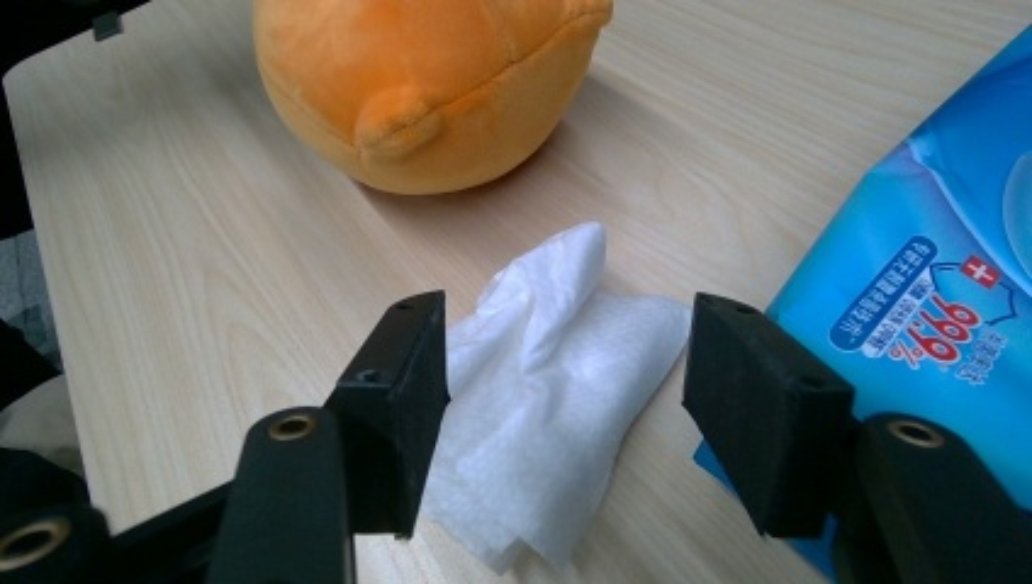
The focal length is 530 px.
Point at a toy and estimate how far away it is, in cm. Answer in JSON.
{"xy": [419, 88], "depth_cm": 17.3}
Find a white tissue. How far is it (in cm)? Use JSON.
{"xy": [563, 349], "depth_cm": 16.2}
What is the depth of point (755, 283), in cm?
18.7
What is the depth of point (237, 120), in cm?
31.6
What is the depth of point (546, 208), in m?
0.227
